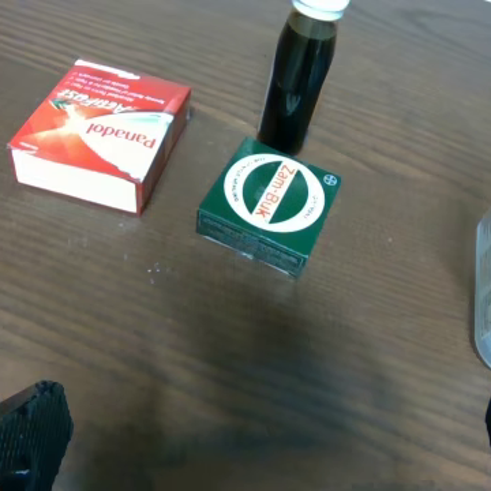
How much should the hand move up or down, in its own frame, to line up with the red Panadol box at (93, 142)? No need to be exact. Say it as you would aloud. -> up: two centimetres
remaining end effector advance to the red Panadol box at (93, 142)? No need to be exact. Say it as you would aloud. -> sixteen centimetres
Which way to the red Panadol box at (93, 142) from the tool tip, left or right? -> left
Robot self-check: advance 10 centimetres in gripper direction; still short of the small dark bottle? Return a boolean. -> true
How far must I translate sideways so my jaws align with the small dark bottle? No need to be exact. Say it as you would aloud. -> right: two centimetres
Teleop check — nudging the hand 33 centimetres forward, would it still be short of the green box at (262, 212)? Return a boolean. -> false
